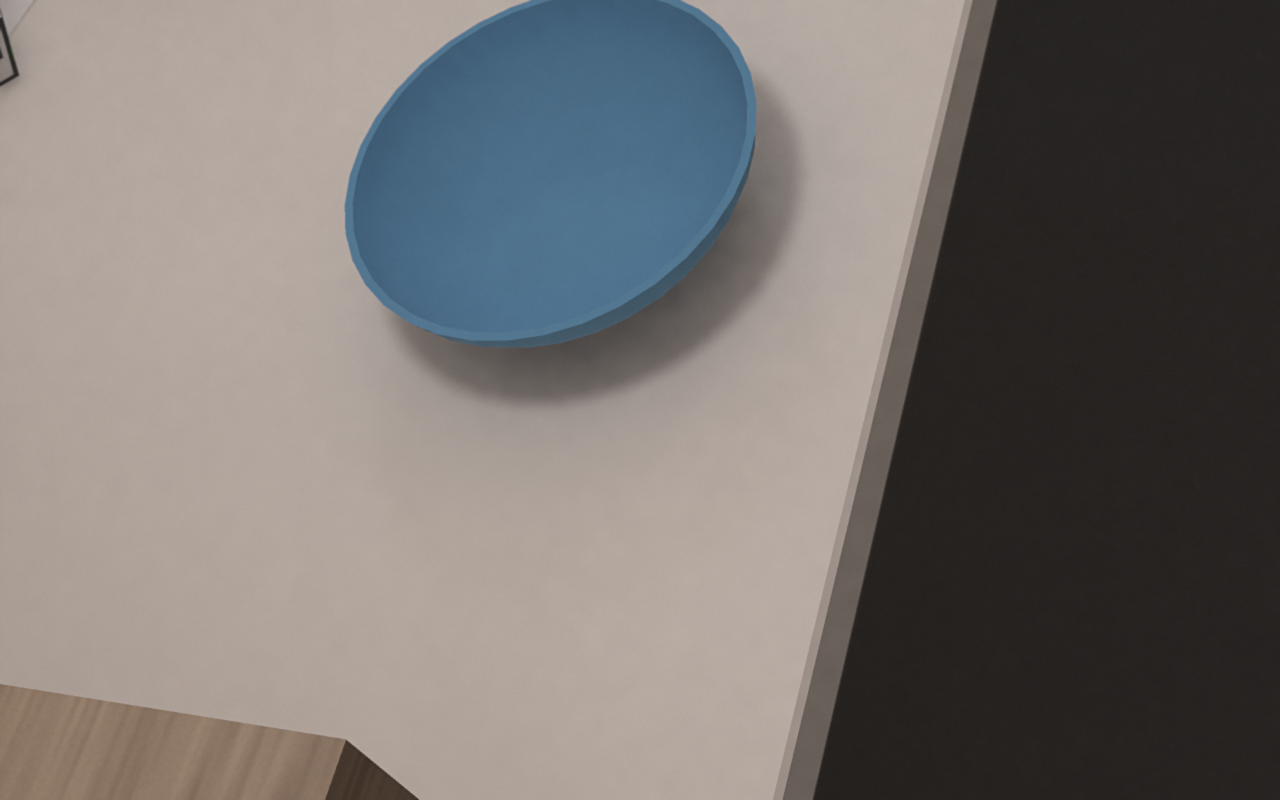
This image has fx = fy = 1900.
sensor-to-point at (686, 123) distance: 25.3 inches
farther item, the bowl near (552, 170) vs the point at (875, 683): the point at (875, 683)
the point at (417, 597)-the point at (1017, 402) closer to camera: the point at (417, 597)
depth to the point at (818, 756): 21.4 inches
